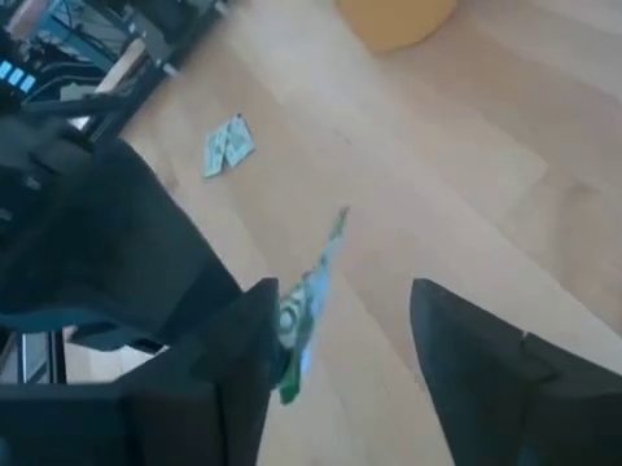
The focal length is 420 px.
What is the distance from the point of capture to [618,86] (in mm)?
233

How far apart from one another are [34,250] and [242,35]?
0.462 metres

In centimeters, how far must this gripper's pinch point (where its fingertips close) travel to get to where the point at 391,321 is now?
16.1

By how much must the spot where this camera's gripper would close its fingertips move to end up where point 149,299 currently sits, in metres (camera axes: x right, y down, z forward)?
(-0.057, 0.001, 0.012)

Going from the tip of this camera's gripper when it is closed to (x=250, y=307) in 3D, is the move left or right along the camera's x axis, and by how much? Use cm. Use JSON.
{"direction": "left", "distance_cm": 2.2}

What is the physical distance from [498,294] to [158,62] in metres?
0.528

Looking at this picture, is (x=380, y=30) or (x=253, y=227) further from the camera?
(x=253, y=227)

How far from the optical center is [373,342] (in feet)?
0.863

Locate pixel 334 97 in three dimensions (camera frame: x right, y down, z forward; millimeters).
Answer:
(21, -119, 369)

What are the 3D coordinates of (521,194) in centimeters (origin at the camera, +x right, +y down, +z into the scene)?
(12.2, -2.2, 24.3)

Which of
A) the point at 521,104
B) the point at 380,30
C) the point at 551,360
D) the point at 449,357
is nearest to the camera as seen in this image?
the point at 551,360

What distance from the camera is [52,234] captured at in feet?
0.374

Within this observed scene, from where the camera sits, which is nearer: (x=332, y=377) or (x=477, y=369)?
(x=477, y=369)

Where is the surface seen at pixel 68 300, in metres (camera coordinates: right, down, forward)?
(-0.068, 0.019, 0.117)

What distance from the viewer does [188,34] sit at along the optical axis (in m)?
0.555

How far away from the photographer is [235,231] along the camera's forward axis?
38.2 centimetres

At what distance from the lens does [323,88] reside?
38.1 centimetres

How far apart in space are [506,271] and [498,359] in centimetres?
17.9

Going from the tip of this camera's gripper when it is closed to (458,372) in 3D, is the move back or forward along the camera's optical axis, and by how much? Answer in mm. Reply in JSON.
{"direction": "back", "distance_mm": 24}

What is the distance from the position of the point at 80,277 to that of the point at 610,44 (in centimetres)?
29.8

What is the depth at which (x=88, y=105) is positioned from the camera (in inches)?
22.32

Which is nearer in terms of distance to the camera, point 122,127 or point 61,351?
point 61,351

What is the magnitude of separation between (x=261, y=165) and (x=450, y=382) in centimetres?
32.9

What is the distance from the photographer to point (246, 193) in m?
0.391

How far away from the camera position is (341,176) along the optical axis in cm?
33.0

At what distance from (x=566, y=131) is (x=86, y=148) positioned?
0.246 meters

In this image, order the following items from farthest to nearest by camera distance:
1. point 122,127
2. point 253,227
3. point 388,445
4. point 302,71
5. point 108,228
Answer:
point 122,127, point 302,71, point 253,227, point 388,445, point 108,228
